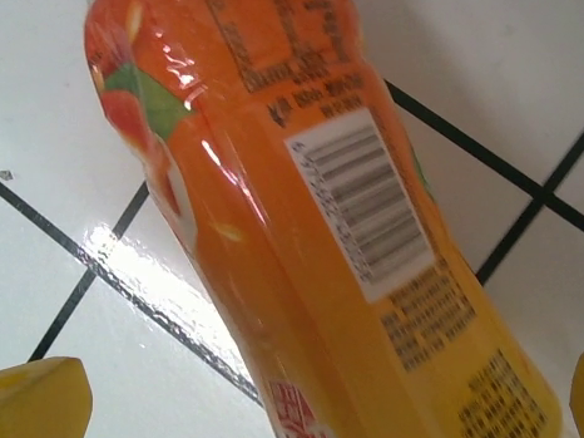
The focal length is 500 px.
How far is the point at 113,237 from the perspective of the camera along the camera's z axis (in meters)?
0.17

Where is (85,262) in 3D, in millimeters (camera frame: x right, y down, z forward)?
(-68, 14, 168)

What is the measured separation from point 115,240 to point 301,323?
0.10 m

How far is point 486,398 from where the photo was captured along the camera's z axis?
0.09 meters

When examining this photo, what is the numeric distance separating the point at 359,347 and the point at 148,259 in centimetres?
9.5

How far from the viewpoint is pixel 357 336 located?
3.51 inches

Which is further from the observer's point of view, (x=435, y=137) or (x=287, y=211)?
(x=435, y=137)

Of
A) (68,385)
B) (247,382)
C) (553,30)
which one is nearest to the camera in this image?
(68,385)

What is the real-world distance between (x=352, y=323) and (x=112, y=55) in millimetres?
70

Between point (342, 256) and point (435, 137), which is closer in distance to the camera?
point (342, 256)

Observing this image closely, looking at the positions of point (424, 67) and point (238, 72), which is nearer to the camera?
point (238, 72)

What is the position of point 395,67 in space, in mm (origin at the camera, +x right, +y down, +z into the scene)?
(31, -45, 143)

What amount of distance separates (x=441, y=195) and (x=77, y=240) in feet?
0.39

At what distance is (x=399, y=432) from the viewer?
3.44 inches

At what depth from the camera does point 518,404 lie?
0.09 m

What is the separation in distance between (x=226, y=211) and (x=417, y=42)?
0.281 feet

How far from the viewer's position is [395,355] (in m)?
0.09

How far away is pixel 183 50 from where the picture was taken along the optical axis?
8.9 cm

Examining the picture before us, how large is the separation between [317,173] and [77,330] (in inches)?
4.73

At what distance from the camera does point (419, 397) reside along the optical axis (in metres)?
0.09

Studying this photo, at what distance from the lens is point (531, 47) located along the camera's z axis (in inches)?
5.28

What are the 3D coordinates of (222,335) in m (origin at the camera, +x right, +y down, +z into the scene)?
(-0.022, 0.037, 0.159)

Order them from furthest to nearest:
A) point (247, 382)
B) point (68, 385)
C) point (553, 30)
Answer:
point (247, 382), point (553, 30), point (68, 385)
